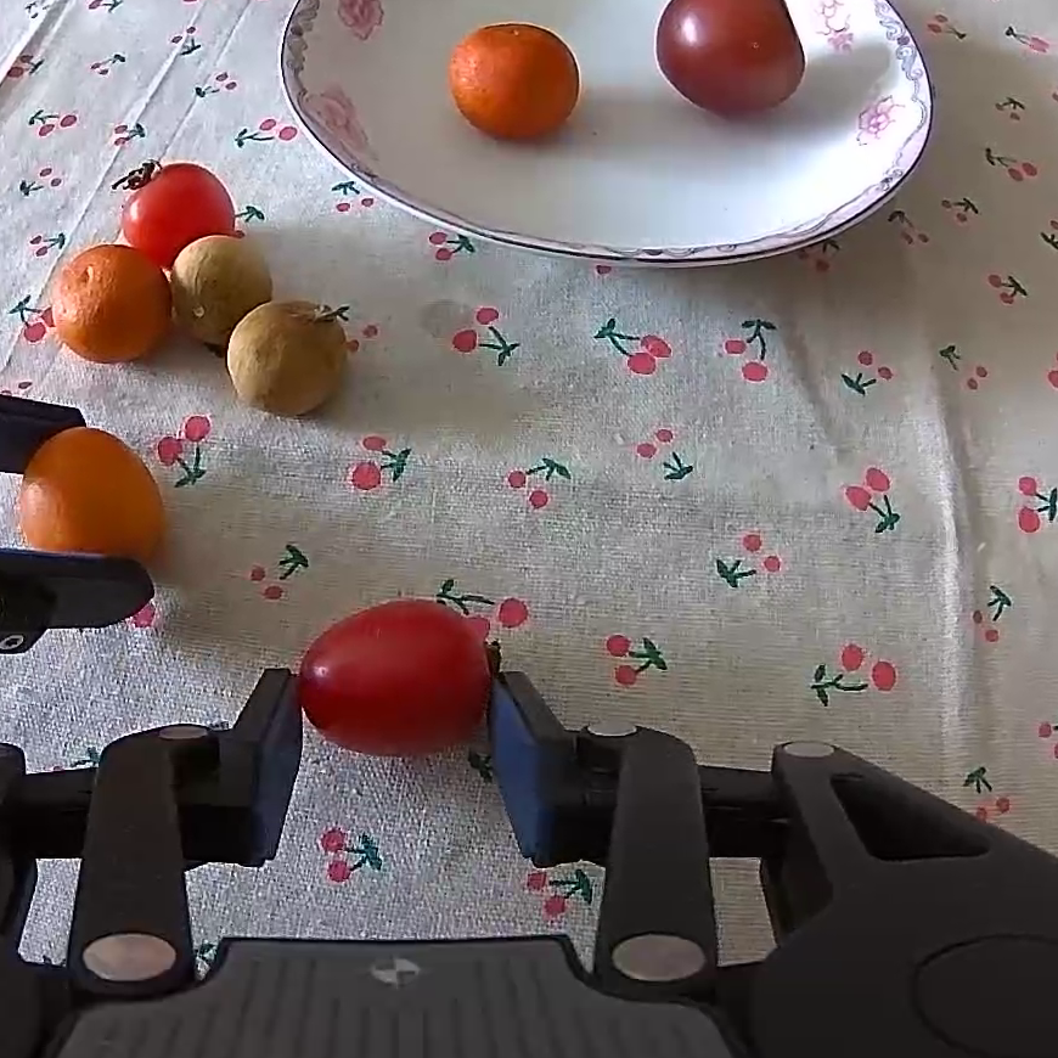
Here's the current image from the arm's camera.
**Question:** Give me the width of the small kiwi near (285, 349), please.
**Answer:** 2.6 cm

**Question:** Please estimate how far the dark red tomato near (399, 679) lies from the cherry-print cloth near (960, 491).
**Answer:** 13.3 cm

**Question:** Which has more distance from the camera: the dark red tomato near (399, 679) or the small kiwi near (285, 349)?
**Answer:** The small kiwi

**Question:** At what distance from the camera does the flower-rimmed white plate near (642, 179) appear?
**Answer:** 21.9 cm

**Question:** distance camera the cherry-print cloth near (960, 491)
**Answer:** 17.4 cm

